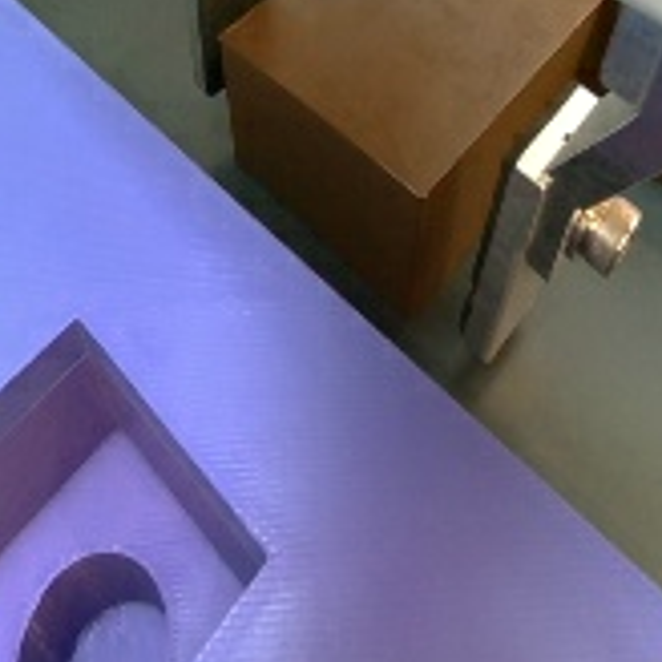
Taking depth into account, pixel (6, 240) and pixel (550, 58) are 11.4 centimeters apart.
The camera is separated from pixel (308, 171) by 14.3 centimeters.
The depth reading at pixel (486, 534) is 6.3 centimeters.
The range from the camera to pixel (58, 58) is 10.0 centimeters.
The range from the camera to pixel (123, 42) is 19.4 centimeters.
